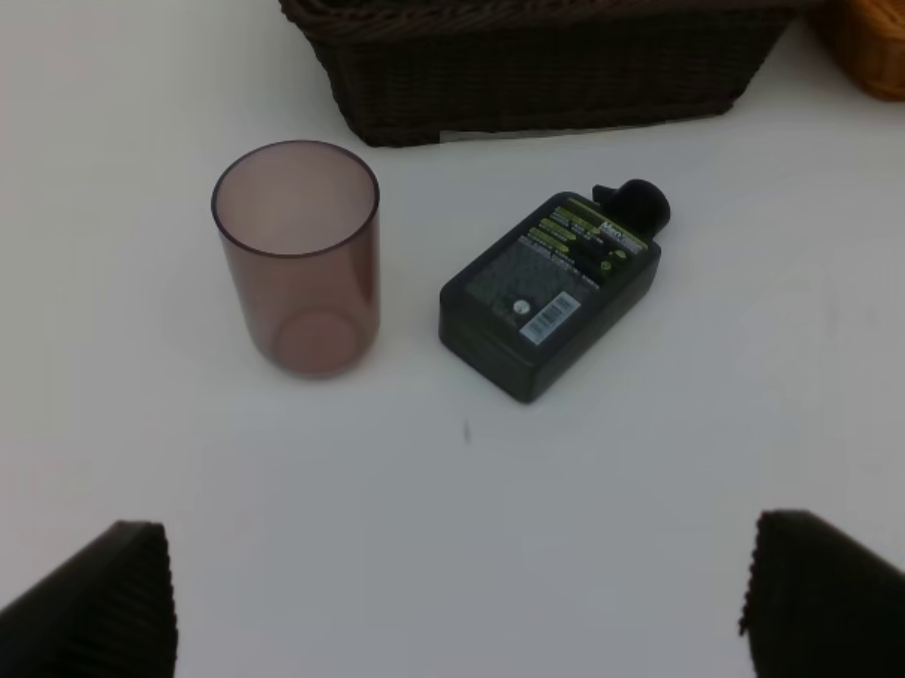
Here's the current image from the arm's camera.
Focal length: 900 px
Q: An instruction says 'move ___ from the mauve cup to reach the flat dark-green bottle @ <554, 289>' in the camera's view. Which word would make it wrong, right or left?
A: Left.
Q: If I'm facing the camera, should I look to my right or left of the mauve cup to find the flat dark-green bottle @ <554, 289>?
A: Left.
